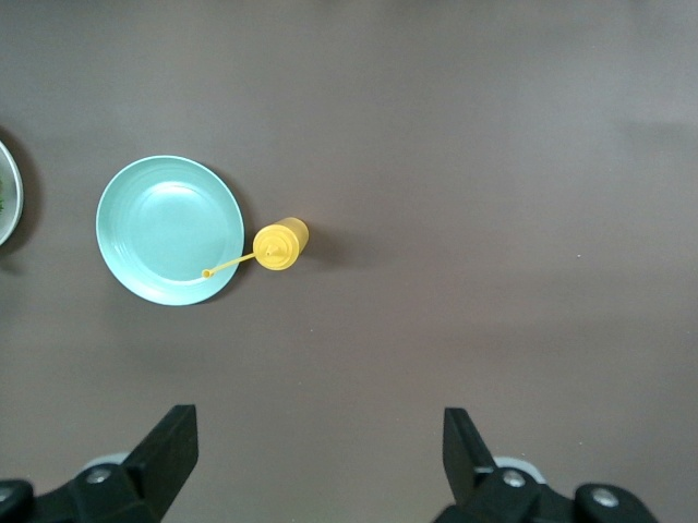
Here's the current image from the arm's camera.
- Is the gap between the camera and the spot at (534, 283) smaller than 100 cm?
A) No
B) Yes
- B) Yes
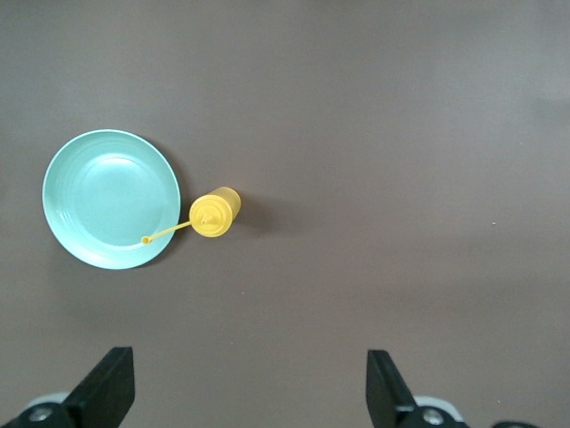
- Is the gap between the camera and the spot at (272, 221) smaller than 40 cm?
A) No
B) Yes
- A) No
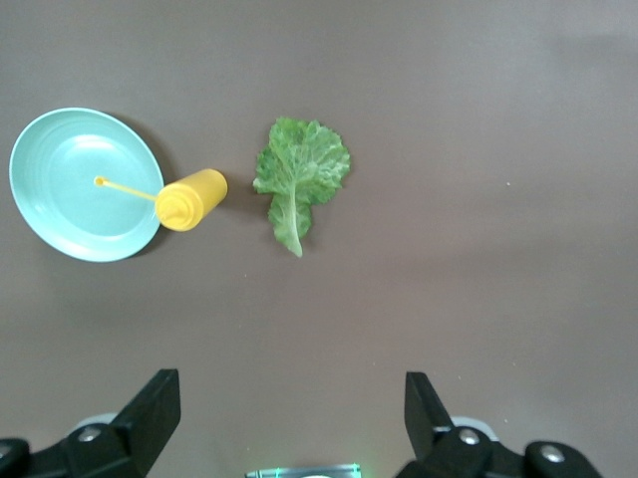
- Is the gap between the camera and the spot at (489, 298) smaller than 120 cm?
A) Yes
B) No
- A) Yes
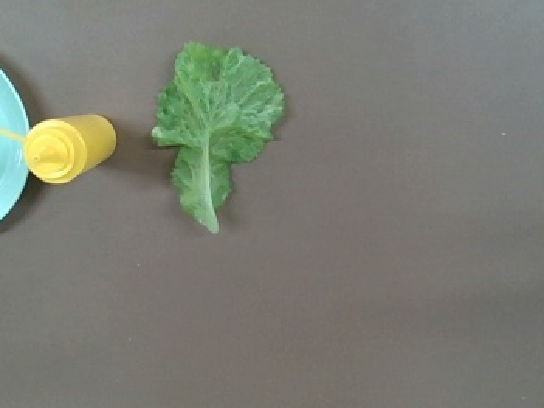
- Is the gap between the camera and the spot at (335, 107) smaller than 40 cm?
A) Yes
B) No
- B) No
